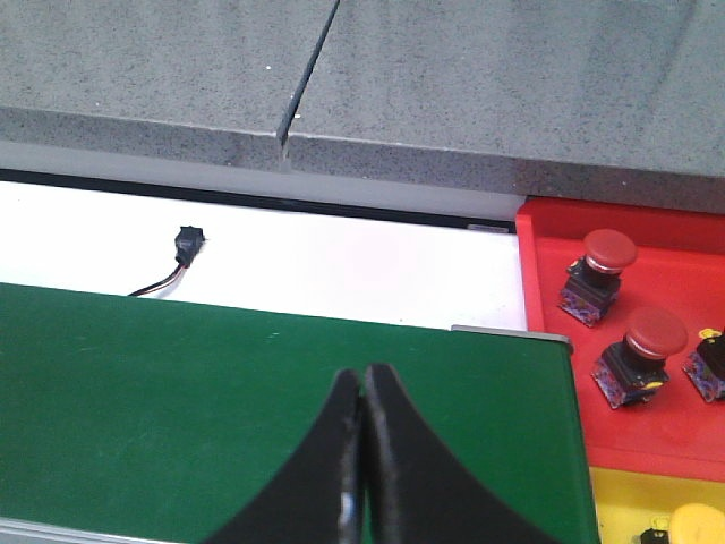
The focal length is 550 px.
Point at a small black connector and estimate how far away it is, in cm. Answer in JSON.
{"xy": [189, 238], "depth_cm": 49.1}
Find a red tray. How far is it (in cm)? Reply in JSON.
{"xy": [673, 435], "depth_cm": 38.4}
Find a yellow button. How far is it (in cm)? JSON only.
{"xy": [696, 524], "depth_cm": 27.5}
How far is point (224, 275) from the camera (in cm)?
47.9
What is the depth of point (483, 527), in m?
0.062
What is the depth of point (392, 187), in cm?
50.8
